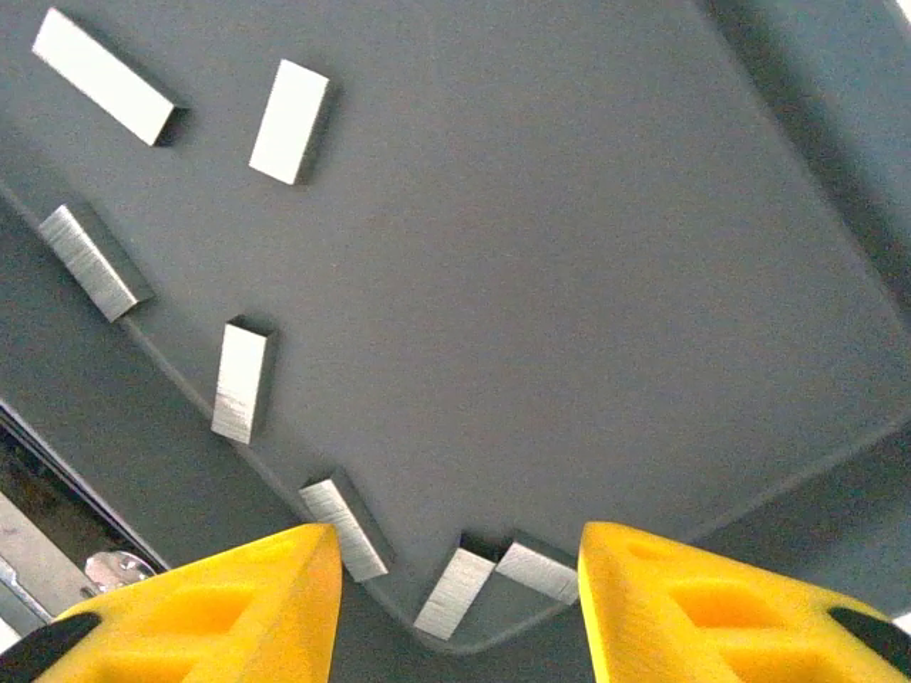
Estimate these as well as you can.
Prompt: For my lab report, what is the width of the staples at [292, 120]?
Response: About 0.5 inches

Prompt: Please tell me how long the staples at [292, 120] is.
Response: About 1.0 inches

